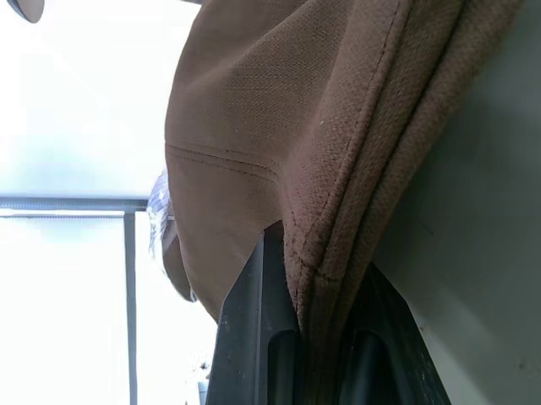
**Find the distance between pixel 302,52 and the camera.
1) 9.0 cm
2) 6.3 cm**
1

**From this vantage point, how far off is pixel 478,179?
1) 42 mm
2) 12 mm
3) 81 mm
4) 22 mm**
3

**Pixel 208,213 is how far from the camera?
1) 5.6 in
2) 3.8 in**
1

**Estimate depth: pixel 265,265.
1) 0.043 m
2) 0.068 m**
2

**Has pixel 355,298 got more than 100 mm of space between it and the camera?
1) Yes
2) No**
2

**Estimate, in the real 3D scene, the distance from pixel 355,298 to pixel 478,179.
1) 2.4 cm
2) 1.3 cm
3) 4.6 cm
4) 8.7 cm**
3

